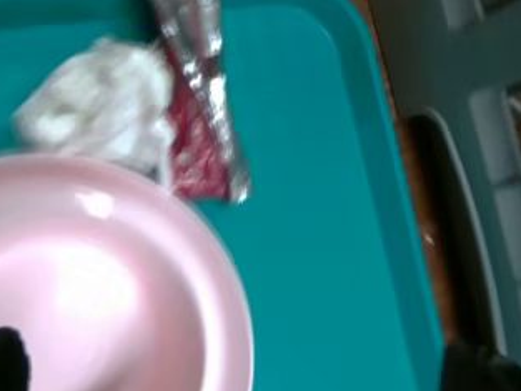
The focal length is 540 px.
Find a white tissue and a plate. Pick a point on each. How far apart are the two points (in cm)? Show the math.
White tissue: at (92, 115), depth ≈ 23.2 cm
Plate: at (37, 245), depth ≈ 23.8 cm
Gap across the image ≈ 6.2 cm
Depth gap = 23.8 - 23.2 = 0.6 cm
Distance = √(gap across the image² + depth gap²) = √(6.2² + 0.6²) = 6.2 cm
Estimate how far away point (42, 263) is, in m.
0.239
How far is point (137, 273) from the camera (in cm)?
24.9
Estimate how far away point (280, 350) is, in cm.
28.6
